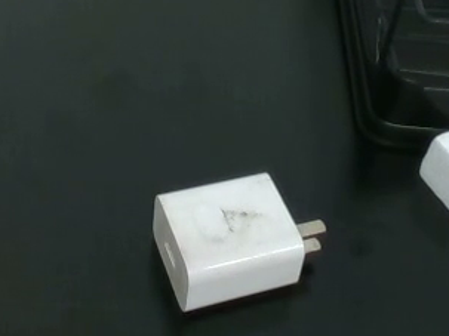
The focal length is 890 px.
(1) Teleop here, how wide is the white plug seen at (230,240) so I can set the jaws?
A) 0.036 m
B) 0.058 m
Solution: B
